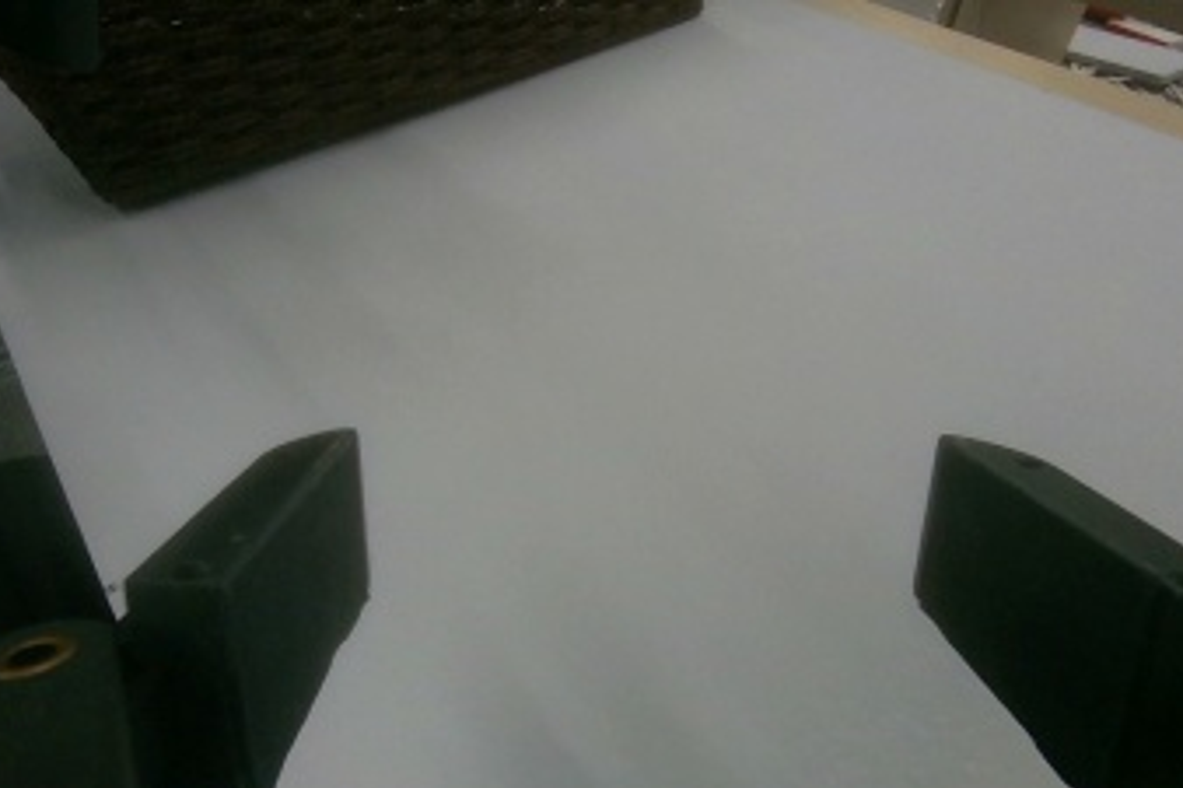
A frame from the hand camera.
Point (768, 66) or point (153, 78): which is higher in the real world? Point (153, 78)
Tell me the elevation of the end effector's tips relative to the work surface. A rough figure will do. About 10 centimeters
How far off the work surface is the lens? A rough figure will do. About 18 centimeters
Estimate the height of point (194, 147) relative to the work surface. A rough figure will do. About 2 centimeters
